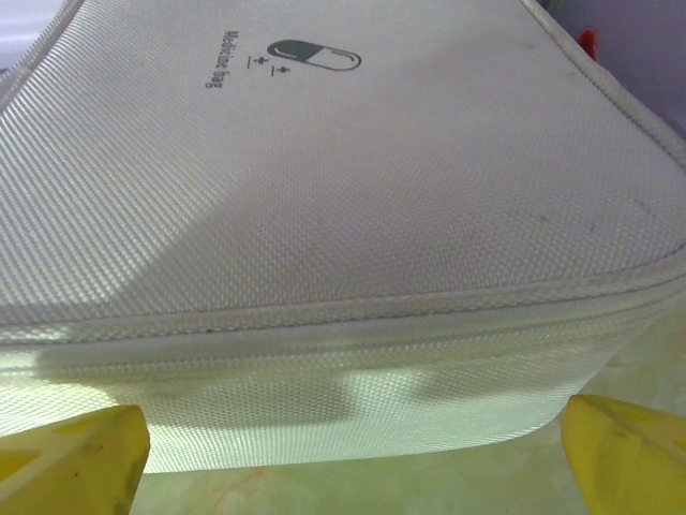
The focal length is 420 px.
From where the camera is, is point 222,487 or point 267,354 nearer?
point 267,354

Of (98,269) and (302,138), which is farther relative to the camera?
(302,138)

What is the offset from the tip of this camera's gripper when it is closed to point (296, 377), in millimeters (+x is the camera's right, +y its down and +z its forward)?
(-13, -10, 1)

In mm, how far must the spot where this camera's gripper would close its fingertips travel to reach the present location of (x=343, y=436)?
38

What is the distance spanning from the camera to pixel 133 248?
0.094 meters

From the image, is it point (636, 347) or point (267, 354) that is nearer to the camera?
point (267, 354)

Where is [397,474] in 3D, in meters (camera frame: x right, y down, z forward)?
(0.018, 0.076, 0.146)

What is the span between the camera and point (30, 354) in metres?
0.082

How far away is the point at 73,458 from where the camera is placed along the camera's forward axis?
0.232 ft

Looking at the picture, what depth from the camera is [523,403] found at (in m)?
0.124

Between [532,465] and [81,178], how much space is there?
17.0cm

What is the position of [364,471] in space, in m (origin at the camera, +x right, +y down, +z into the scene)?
(0.007, 0.076, 0.147)

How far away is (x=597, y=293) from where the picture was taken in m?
0.089

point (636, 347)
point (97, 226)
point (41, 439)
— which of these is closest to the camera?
point (41, 439)

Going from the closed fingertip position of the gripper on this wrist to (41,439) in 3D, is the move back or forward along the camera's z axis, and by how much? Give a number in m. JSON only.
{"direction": "back", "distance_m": 0.018}

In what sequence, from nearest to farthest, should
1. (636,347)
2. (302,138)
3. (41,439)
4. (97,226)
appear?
(41,439) → (97,226) → (302,138) → (636,347)

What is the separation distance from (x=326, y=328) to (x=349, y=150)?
53 millimetres

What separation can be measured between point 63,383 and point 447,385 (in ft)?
0.288

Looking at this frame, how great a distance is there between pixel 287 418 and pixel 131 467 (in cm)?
3.9

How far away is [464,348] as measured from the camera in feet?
0.299

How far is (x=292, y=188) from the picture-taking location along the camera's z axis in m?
0.105

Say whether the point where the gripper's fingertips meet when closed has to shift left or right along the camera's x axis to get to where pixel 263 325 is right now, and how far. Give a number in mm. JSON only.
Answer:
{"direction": "left", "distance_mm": 19}

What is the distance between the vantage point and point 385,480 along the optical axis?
14.6 cm

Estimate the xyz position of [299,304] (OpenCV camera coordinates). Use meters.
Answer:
(-0.009, 0.009, 0.085)

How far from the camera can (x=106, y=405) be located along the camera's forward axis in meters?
0.096

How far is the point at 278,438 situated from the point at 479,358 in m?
0.064

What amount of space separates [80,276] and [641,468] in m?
0.113
